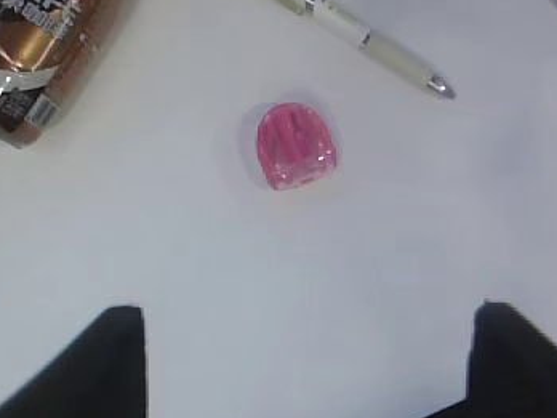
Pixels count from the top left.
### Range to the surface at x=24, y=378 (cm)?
39.3 cm

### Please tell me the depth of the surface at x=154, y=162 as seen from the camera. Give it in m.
0.399 m

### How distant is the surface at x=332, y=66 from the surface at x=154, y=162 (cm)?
10.4 cm

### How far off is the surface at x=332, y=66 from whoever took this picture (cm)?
40.5 cm

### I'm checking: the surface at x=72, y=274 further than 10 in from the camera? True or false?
true

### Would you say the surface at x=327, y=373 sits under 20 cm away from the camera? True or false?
false

